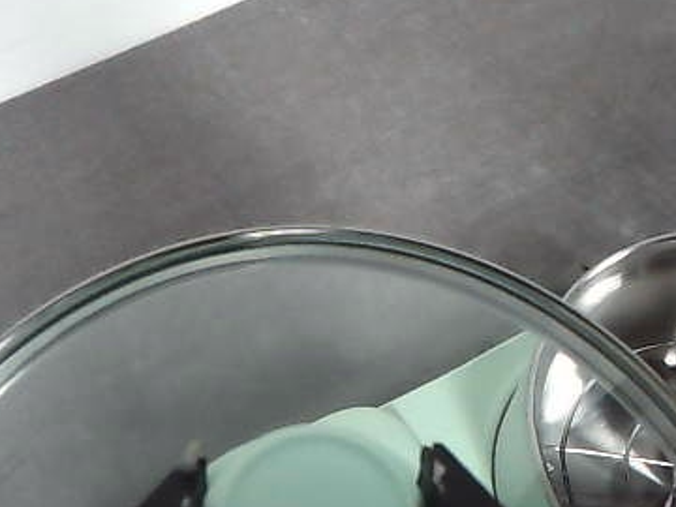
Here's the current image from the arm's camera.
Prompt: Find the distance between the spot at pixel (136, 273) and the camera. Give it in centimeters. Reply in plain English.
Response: The estimated depth of the spot at pixel (136, 273) from the camera is 17.1 centimeters.

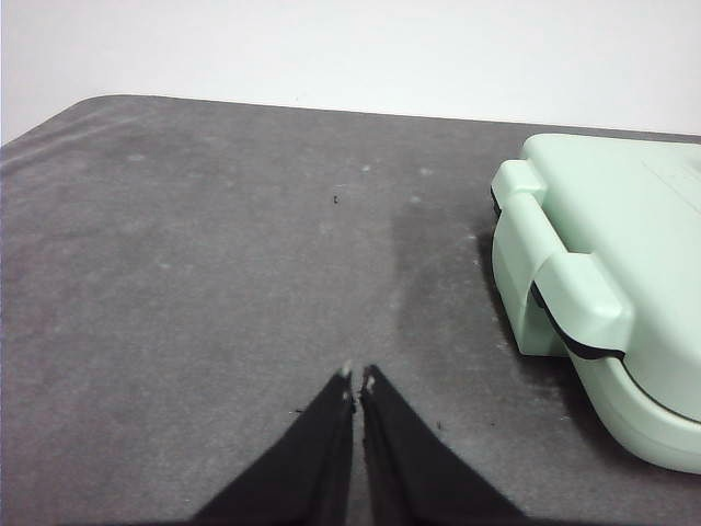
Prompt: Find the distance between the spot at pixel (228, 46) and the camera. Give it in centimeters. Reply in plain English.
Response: The estimated depth of the spot at pixel (228, 46) from the camera is 64.0 centimeters.

